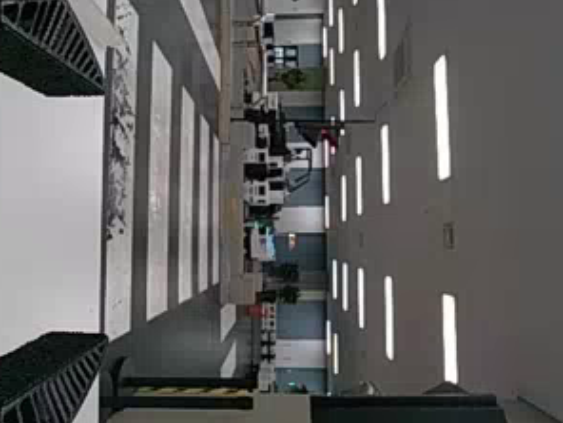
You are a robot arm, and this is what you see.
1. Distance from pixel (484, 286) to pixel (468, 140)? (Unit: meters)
1.283 meters
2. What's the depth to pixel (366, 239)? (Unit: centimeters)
827.2 centimeters
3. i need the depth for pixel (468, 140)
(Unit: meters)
3.750 meters
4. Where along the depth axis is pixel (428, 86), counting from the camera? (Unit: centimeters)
478.8 centimeters
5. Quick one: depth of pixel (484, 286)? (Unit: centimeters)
347.0 centimeters
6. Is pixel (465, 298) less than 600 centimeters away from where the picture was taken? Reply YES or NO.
YES
